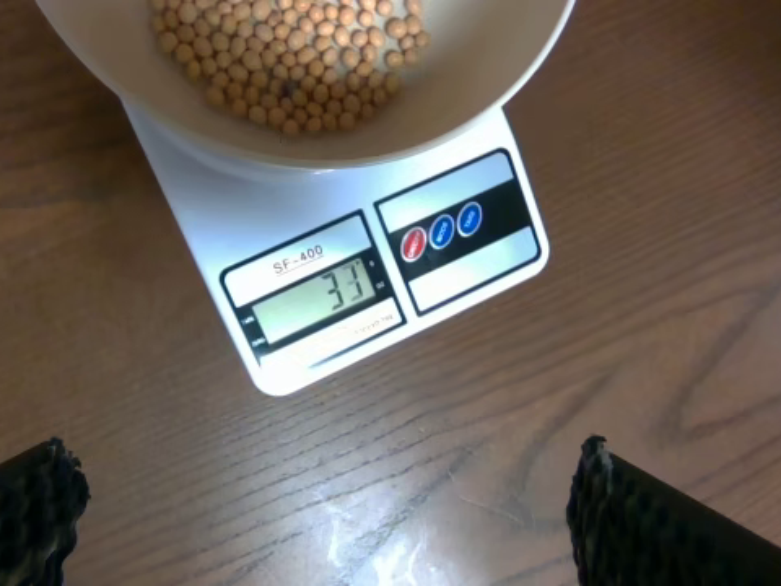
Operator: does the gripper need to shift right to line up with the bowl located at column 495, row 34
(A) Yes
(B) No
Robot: (A) Yes
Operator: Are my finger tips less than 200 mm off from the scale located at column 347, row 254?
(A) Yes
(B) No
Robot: (A) Yes
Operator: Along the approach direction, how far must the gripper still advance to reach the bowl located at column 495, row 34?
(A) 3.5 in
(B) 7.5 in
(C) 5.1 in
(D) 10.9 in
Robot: (C) 5.1 in
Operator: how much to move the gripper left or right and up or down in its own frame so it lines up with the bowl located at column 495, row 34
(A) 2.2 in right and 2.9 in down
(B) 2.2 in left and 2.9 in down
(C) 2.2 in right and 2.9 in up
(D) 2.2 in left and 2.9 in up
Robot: (C) 2.2 in right and 2.9 in up
